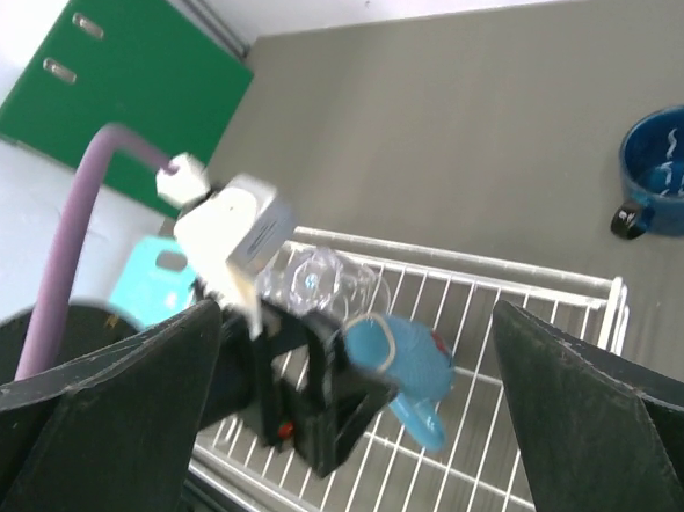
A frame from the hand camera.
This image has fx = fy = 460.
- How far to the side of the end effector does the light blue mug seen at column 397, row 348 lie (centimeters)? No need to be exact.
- right 3 centimeters
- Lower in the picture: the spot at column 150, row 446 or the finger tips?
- the spot at column 150, row 446
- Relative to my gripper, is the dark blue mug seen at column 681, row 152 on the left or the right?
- right
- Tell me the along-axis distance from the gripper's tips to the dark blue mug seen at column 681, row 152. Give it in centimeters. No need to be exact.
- roughly 25 centimeters
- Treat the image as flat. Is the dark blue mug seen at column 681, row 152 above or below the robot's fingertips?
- above
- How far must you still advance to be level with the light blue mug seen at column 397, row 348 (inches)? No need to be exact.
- roughly 3 inches
